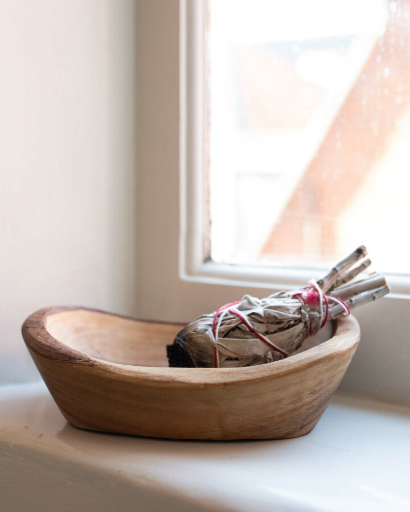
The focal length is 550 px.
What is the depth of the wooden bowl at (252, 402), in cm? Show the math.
Edge pixels: (21, 333), (358, 345)
Actual span ≈ 23.4 cm
Span in the image = √((358 − 21)² + (345 − 333)²) = 337 px
Depth = focal length × actual span / span in the image = 550 × 23.4 / 337 = 38.2 cm
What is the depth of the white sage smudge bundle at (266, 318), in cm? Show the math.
Edge pixels: (172, 367), (383, 276)
Actual span ≈ 18.8 cm
Span in the image = √((383 − 172)² + (367 − 276)²) = 230 px
Depth = focal length × actual span / span in the image = 550 × 18.8 / 230 = 45.0 cm
